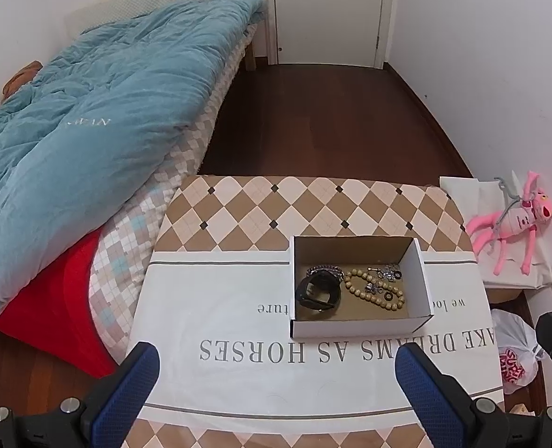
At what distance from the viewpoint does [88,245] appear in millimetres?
400

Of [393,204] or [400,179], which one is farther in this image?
[400,179]

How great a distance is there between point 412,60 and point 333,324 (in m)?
1.923

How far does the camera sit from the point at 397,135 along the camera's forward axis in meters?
1.415

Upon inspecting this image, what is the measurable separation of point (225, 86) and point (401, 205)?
0.779 m

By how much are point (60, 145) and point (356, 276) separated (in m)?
0.540

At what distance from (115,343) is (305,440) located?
12.84 inches

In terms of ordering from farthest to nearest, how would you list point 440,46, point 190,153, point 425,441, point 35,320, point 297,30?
point 297,30 → point 440,46 → point 190,153 → point 35,320 → point 425,441

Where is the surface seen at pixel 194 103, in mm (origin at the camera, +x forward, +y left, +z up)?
(601, 184, 280)

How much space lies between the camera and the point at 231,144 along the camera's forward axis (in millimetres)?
1362

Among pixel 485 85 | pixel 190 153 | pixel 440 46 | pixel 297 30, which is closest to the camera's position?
pixel 190 153

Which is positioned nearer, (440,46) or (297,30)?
(440,46)

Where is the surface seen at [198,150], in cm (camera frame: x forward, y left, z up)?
(66.4, 18.6, 18.1)

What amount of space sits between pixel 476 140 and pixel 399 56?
1.096 m

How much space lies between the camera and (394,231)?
0.463m

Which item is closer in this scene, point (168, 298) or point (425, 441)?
point (425, 441)

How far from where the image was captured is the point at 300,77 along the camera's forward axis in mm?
1864

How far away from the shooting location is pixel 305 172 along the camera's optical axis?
4.009ft

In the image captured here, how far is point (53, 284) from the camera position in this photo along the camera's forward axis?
0.355m

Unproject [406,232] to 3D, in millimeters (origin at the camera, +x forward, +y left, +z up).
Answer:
(461, -226, -10)

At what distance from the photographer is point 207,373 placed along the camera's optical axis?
0.329 metres

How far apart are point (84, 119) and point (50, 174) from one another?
13.7 centimetres

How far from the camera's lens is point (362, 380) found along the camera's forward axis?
0.317m
